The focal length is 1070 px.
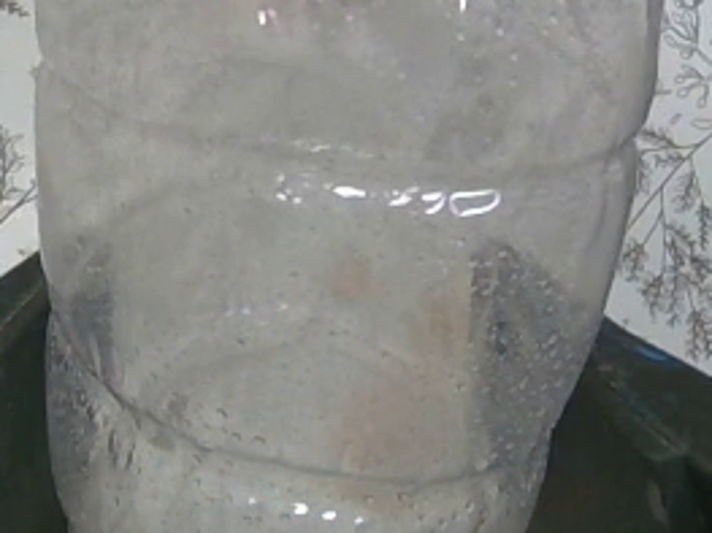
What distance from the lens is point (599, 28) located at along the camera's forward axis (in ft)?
0.271

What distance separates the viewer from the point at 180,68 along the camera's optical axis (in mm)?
77

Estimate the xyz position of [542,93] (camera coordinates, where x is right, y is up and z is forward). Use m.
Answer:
(0.014, 0.013, 0.080)

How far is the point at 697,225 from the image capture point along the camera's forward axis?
1.319ft

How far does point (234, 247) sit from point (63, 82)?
0.79 inches

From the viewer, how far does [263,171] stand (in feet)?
0.259

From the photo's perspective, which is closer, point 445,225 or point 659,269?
point 445,225

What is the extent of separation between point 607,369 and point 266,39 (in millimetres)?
46

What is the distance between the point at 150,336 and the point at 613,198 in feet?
0.132

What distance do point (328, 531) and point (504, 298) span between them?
0.023 m

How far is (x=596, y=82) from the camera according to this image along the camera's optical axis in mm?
83

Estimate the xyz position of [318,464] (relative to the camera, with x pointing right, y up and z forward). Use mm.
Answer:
(-3, -15, 86)

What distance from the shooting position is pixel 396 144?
0.078 metres

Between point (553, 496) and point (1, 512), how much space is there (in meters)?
0.053

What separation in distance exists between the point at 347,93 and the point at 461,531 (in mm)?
39

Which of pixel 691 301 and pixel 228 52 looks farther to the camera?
pixel 691 301

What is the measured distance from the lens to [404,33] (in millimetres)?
75

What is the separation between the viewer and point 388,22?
7.5cm

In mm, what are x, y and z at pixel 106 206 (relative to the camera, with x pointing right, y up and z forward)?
(-20, 5, 85)

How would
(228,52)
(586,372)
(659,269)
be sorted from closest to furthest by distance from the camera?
1. (228,52)
2. (586,372)
3. (659,269)

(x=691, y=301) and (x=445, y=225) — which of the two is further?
(x=691, y=301)

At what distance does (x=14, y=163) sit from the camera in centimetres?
30.9

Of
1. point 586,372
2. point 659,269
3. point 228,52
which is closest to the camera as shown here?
point 228,52
